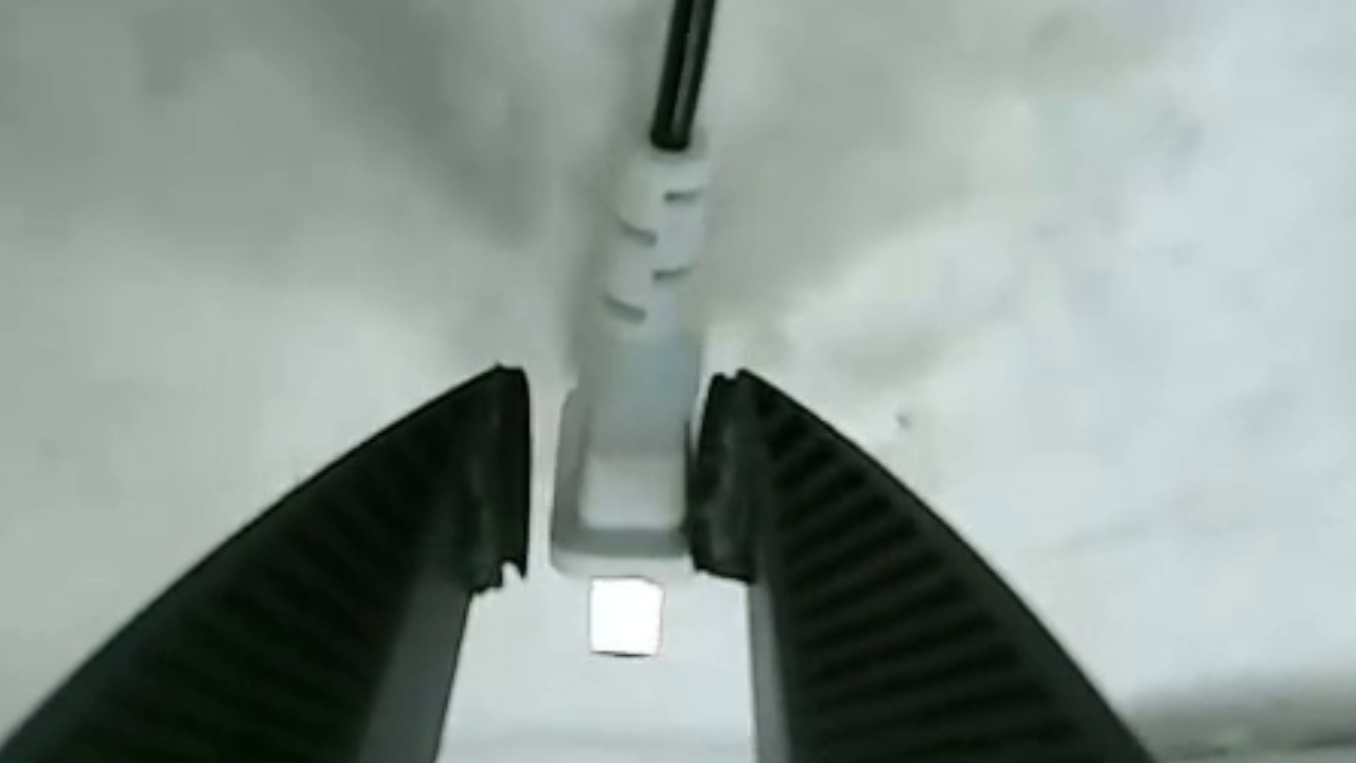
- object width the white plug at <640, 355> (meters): 0.011
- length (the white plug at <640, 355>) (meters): 0.040
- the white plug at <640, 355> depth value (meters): 0.125
